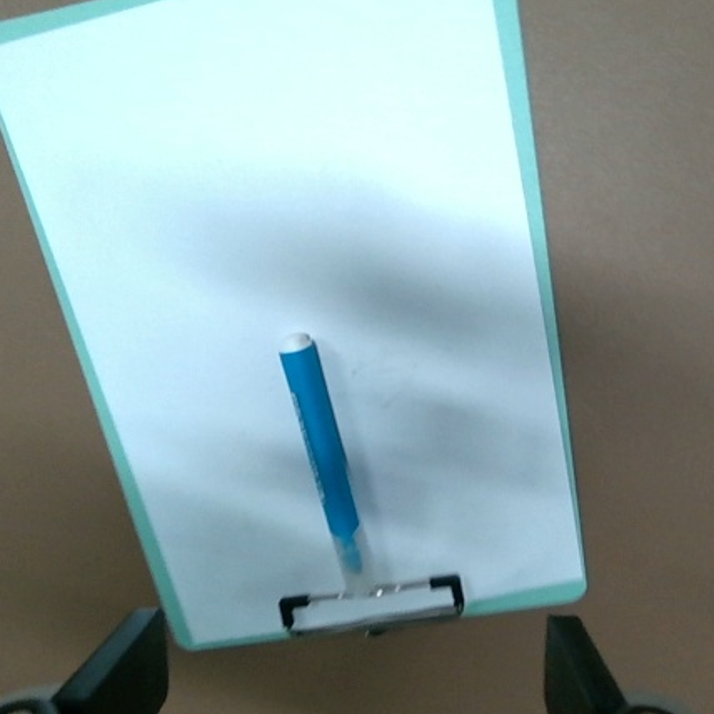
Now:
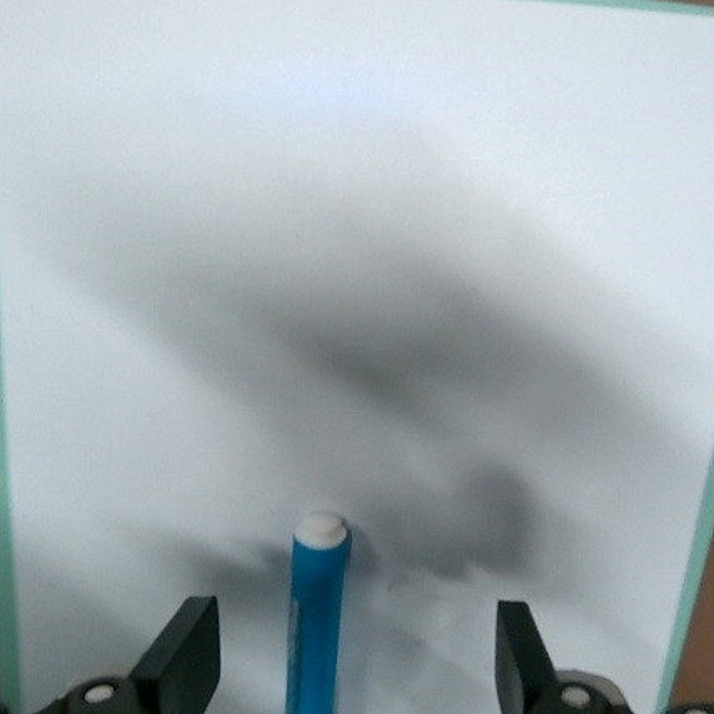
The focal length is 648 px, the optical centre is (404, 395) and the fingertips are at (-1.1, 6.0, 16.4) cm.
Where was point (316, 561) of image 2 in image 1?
[297, 361]
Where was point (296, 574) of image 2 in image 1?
[289, 378]
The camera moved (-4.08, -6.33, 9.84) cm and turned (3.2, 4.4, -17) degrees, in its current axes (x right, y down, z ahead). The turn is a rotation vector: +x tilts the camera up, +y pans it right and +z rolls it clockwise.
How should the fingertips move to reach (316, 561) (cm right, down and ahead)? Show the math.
Match in image 1: (297, 361)
Lens distortion: small
With the camera's turn undone = (297, 361) rotated by (-3.2, -4.4, 17) degrees = (256, 359)
Parallax in y = 359 − 561 = -202 px
Pixels from centre = 359 − 395 = -36 px
Depth = (focal length × move down − pixels from centre × move ahead) / parallax = (648 × (-6.33) − (-36) × 9.84) / (-202) = (-4101.84 − (-354.24)) / (-202) = -3747.6 / (-202) = 18.6 cm
Right of the camera = (x − centre x) × depth / focal length = (316 − 404) × 18.6 / 648 = -2.5 cm
Down from the camera = (y − centre y) × depth / focal length = (561 − 395) × 18.6 / 648 = 4.8 cm
Offset = (right, down, depth) − fingertips = (-2.5, 4.8, 18.6) − (-1.1, 6.0, 16.4) = (-1.4, -1.2, 2.2) cm
Between the fingers? no
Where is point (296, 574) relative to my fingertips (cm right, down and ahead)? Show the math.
Match in image 1: (289, 378)
Lens distortion: small
With the camera's turn undone = (289, 378) rotated by (-3.2, -4.4, 17) degrees = (243, 373)
Parallax in y = 373 − 574 = -201 px
Pixels from centre = 373 − 395 = -22 px
Depth = (focal length × move down − pixels from centre × move ahead) / parallax = (648 × (-6.33) − (-22) × 9.84) / (-201) = (-4101.84 − (-216.48)) / (-201) = -3885.36 / (-201) = 19.3 cm
Right of the camera = (x − centre x) × depth / focal length = (296 − 404) × 19.3 / 648 = -3.2 cm
Down from the camera = (y − centre y) × depth / focal length = (574 − 395) × 19.3 / 648 = 5.3 cm
Offset = (right, down, depth) − fingertips = (-3.2, 5.3, 19.3) − (-1.1, 6.0, 16.4) = (-2.1, -0.7, 2.9) cm
Between the fingers? no
